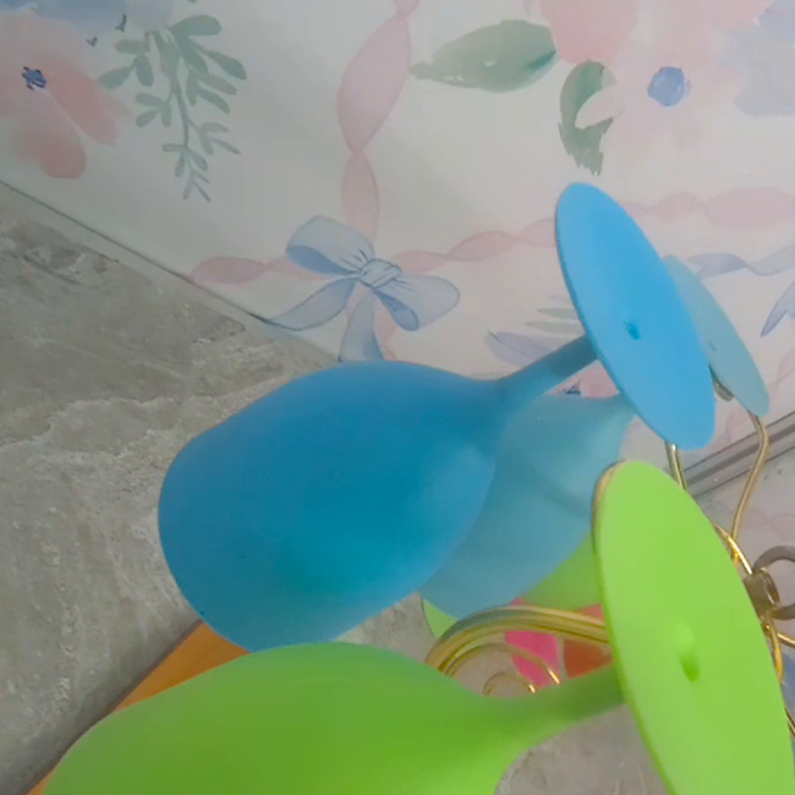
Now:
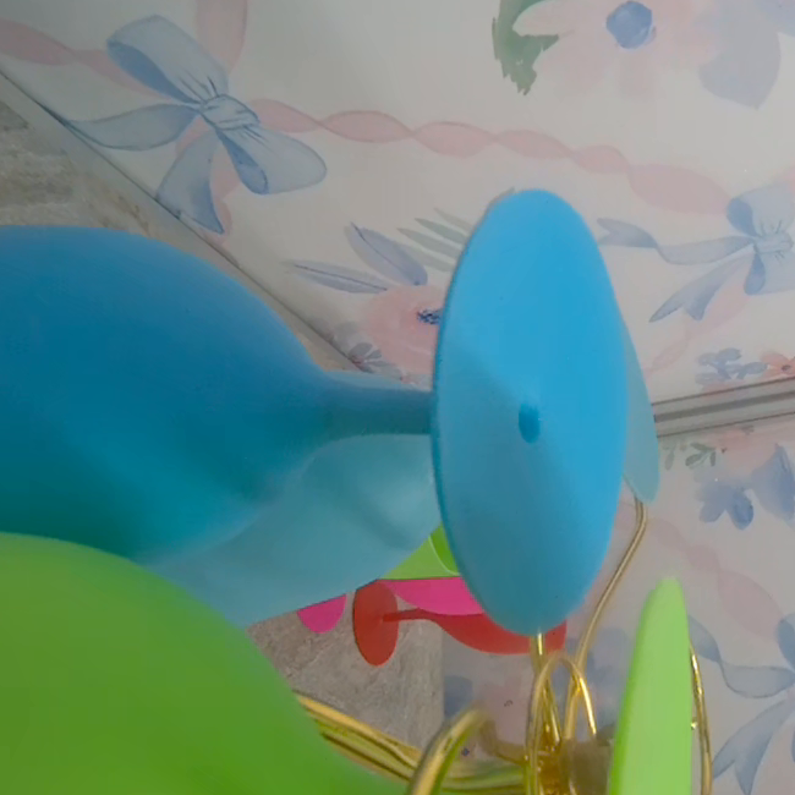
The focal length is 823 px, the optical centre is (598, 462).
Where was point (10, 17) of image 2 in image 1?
[220, 254]
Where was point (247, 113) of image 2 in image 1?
[392, 267]
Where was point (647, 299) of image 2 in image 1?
[753, 314]
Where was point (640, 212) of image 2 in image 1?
[723, 239]
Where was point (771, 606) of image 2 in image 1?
out of view
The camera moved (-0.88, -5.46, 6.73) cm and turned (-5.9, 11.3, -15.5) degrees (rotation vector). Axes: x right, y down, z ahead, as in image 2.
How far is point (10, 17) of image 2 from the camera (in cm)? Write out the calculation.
In image 1: (220, 254)
Lens distortion: small, but non-square pixels can throw off triangulation
Estimated depth ≈ 43.7 cm
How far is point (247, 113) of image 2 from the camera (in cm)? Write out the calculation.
In image 1: (392, 267)
Lens distortion: small, but non-square pixels can throw off triangulation
Estimated depth ≈ 51.1 cm
